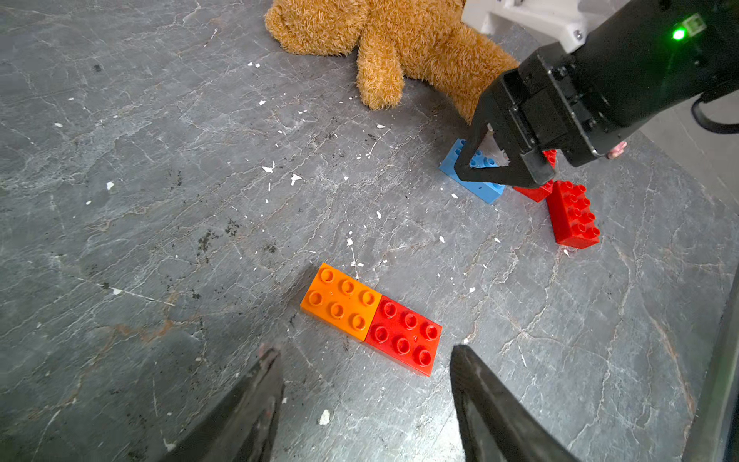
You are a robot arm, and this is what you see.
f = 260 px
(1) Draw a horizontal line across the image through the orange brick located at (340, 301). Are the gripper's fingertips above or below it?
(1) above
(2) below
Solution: (2)
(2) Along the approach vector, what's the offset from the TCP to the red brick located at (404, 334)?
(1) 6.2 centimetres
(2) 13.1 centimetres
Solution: (1)
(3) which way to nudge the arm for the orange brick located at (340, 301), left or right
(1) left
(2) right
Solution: (1)
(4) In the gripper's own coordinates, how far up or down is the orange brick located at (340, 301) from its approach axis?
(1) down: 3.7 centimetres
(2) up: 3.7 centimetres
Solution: (1)
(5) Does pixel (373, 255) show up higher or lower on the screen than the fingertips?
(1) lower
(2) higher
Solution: (2)
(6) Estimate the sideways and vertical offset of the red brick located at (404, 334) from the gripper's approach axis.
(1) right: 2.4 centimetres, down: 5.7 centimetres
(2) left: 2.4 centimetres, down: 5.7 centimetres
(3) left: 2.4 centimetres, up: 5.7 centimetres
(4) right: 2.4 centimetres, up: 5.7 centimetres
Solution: (1)
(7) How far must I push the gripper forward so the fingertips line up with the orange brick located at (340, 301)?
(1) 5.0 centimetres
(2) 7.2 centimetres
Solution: (2)
